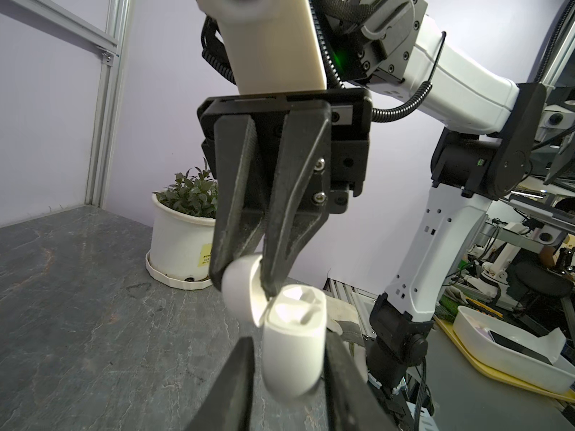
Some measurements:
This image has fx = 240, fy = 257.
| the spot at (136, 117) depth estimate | 25.7 in |
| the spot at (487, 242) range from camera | 26.4 in |
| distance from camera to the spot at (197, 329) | 15.8 in |
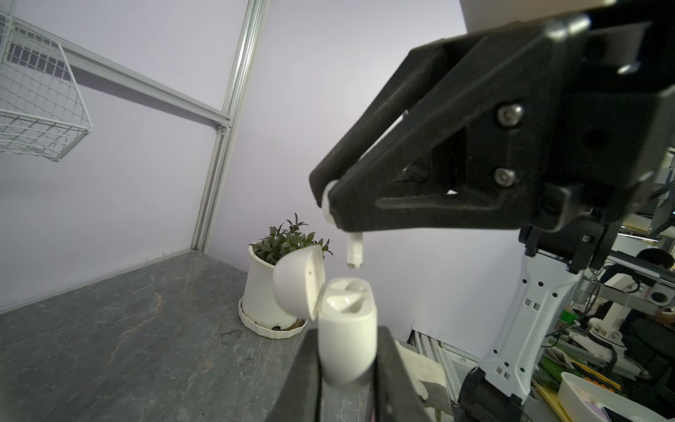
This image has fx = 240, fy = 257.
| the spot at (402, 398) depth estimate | 2.4 in |
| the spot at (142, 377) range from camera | 13.4 in |
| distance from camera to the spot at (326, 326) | 2.9 in |
